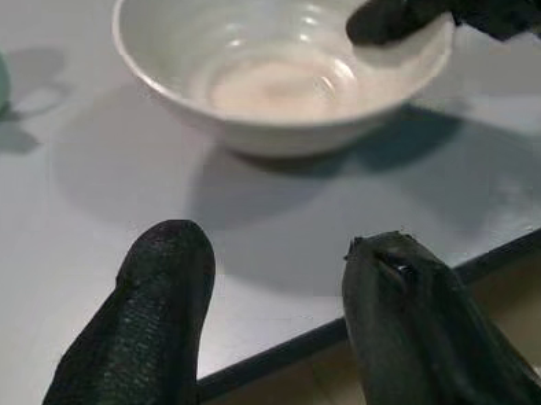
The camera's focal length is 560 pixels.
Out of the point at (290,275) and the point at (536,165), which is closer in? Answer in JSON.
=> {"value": "point at (290,275)"}
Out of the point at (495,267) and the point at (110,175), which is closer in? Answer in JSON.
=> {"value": "point at (495,267)"}
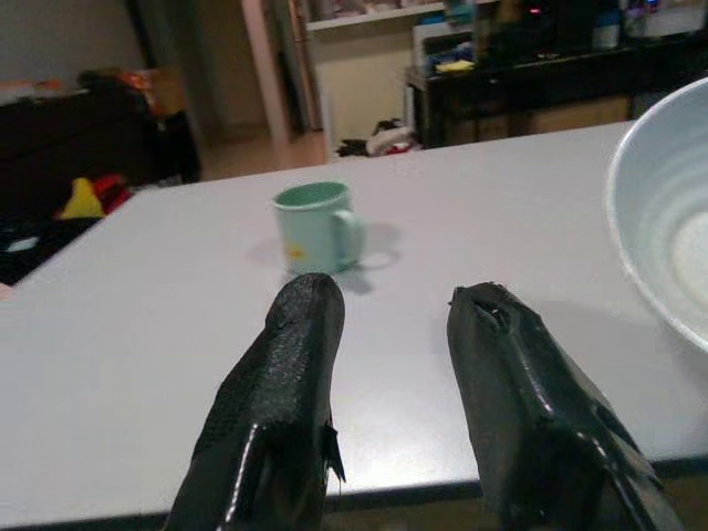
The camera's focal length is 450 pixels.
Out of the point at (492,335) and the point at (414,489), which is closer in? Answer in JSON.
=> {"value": "point at (492,335)"}
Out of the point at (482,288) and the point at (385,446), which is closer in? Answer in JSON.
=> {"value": "point at (482,288)"}
